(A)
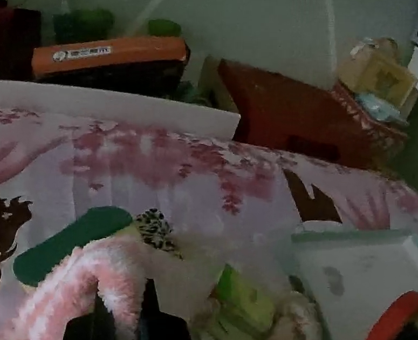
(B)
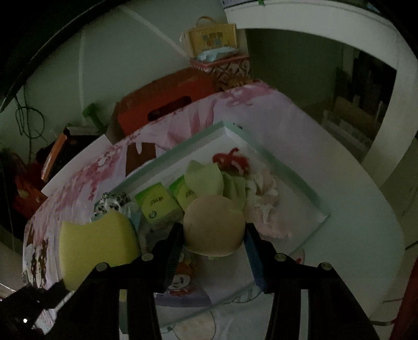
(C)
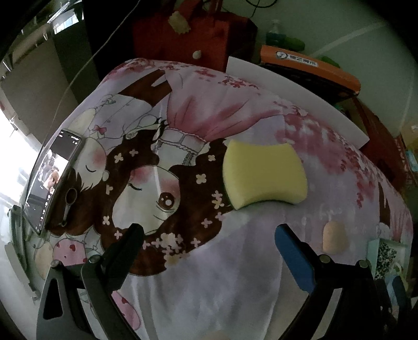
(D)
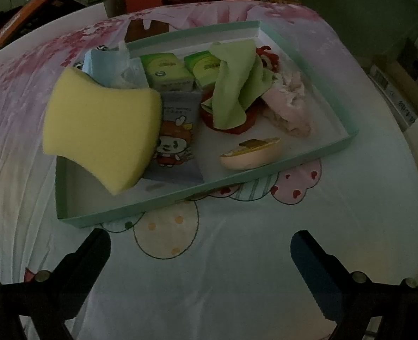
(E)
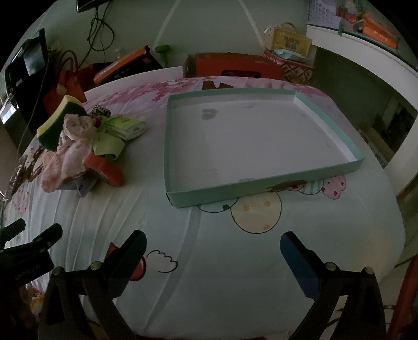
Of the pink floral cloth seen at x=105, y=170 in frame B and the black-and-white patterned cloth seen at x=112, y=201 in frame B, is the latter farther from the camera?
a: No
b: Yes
a
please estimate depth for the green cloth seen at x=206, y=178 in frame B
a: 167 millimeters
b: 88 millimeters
a
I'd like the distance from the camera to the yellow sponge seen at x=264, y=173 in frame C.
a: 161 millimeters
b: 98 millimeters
a
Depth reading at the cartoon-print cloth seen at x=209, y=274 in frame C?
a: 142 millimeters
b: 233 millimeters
a
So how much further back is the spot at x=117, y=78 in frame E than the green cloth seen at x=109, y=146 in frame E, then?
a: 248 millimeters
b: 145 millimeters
a
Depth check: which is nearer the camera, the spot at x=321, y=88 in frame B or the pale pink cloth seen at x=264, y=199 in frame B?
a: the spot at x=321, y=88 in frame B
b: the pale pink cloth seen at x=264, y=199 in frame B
b
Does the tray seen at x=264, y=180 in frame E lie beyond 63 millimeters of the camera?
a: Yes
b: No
a
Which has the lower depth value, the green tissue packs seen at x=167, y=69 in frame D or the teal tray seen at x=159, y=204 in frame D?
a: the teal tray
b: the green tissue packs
a
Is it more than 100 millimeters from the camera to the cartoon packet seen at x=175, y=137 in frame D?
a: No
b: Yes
b
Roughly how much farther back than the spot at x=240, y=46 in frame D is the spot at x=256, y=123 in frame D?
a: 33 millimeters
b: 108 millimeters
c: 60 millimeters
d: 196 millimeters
a
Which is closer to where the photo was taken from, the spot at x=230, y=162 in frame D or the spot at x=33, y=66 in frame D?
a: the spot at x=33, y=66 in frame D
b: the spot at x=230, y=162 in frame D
b
